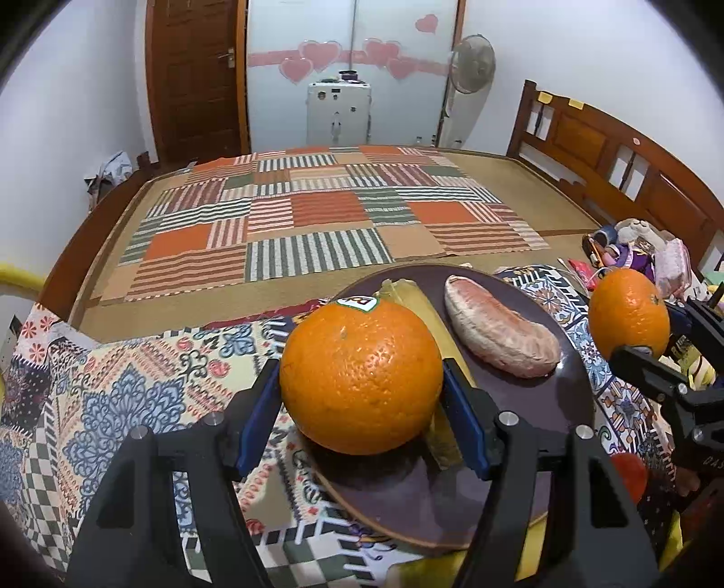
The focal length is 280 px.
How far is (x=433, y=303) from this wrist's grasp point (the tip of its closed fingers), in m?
0.088

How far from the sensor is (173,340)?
0.178m

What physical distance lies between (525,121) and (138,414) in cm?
181.3

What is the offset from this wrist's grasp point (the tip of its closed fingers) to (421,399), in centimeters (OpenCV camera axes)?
(2.1, 0.3, -3.8)

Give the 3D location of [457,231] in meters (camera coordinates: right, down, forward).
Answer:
(0.233, -0.149, 0.653)

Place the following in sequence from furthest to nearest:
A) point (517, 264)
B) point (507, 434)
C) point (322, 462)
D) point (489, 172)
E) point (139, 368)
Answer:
point (489, 172)
point (517, 264)
point (139, 368)
point (322, 462)
point (507, 434)

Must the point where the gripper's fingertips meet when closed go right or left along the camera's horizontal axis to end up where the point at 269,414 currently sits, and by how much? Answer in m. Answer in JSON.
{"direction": "left", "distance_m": 0.033}

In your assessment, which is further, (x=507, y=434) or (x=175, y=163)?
(x=175, y=163)

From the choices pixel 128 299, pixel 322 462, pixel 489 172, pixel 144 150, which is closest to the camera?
pixel 322 462

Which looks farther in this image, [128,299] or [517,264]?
[517,264]

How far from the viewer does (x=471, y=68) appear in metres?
1.134

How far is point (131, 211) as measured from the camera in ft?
2.160

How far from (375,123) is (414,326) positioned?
2.062m

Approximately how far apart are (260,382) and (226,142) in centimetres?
260.0

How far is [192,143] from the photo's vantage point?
1867 millimetres

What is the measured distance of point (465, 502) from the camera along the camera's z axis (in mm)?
104

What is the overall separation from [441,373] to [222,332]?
162 millimetres

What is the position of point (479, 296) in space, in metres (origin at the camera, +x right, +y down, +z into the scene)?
(0.083, 0.004, 0.185)

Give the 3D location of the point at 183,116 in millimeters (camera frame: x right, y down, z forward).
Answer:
(-1543, -1511, 1665)

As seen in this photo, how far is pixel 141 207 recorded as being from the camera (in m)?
0.682

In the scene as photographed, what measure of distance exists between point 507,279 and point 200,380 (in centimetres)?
27.9

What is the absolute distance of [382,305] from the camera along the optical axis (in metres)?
0.110

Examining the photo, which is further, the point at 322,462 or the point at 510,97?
the point at 510,97

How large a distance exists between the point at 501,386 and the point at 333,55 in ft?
6.599

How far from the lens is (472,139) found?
5.516 feet

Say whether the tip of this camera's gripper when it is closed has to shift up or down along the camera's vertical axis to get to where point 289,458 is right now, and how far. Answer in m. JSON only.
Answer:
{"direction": "down", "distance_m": 0.058}

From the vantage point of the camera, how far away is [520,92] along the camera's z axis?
1.117m
